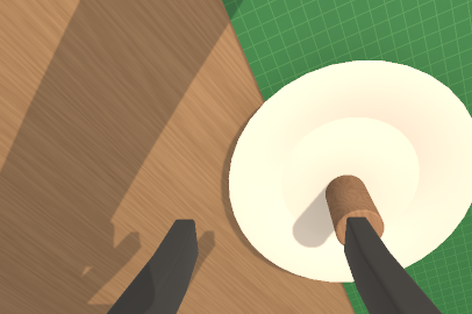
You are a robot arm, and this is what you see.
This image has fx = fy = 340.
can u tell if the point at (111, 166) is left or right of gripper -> Left.
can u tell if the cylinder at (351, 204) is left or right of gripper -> Right.
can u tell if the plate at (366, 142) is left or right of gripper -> Right.
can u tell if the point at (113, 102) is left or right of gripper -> Left.
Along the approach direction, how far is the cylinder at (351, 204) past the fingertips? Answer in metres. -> 0.114 metres.
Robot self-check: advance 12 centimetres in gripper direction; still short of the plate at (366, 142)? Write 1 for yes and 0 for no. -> 1
